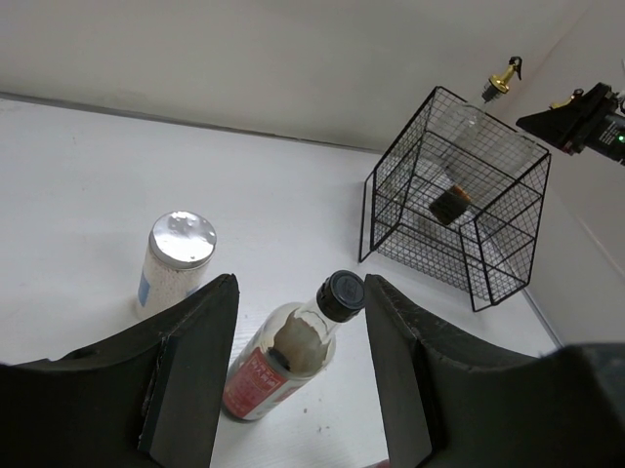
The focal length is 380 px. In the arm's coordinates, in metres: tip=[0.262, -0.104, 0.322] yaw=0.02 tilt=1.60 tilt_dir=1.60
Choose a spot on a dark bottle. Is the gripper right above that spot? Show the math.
Dark bottle: pixel (278, 361)
Going straight down, the gripper lands at: (172, 450)
Error right in the picture ~ 0.050 m
Error up in the picture ~ 0.039 m
Picture right, in the arm's axes = (cos(yaw), sin(yaw)) = (cos(0.02), sin(0.02)) = (1.000, 0.020)
Picture up, in the arm's axes = (-sin(yaw), cos(yaw)) = (-0.020, 1.000)
Move = error right * picture right + error up * picture up = 0.050 * (1.000, 0.020) + 0.039 * (-0.020, 1.000) = (0.049, 0.040) m
New position = tip + move = (0.262, -0.104) + (0.049, 0.040) = (0.311, -0.064) m
Length of the move = sqrt(0.049**2 + 0.040**2) = 0.063 m
Lined up (within 0.02 m)? 0.063 >= 0.02, so no
